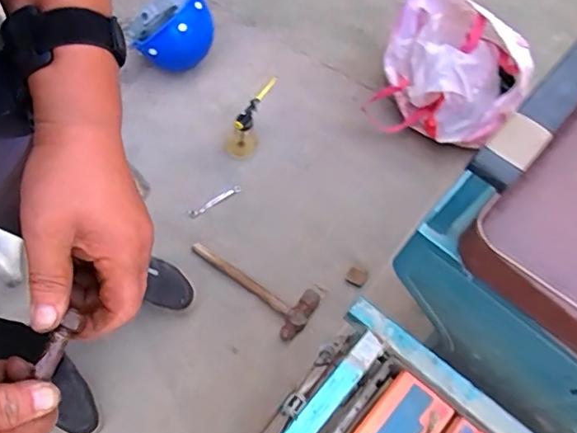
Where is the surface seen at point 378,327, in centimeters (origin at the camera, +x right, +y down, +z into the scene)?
(11.2, 14.3, 67.9)

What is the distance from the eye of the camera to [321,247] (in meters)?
1.229

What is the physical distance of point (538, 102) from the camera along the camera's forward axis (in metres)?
0.474

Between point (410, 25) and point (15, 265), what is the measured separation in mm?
1011

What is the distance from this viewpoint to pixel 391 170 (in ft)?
4.447

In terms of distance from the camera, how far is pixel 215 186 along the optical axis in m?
1.260

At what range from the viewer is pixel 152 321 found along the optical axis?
113.2cm

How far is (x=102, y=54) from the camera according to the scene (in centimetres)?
30.5

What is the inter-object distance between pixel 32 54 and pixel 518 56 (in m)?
1.109

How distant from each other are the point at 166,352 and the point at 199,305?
128 millimetres

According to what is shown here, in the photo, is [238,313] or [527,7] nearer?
[238,313]

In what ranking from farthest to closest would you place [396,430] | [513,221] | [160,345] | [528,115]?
1. [160,345]
2. [396,430]
3. [513,221]
4. [528,115]

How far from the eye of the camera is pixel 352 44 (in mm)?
1478

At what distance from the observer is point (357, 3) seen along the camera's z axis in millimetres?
1536

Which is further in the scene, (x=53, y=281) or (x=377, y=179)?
(x=377, y=179)

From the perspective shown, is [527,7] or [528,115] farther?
[527,7]

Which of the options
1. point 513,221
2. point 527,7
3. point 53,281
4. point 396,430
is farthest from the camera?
point 527,7

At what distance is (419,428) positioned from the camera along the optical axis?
2.146 ft

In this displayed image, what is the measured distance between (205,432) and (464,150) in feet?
2.954

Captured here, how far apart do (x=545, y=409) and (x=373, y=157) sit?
2.596 ft

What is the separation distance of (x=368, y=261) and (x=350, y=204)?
15.9cm

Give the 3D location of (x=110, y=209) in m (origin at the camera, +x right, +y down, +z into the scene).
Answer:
(-0.104, -0.004, 0.292)

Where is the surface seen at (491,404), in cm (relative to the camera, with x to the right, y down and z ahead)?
(24.1, 22.7, 65.2)
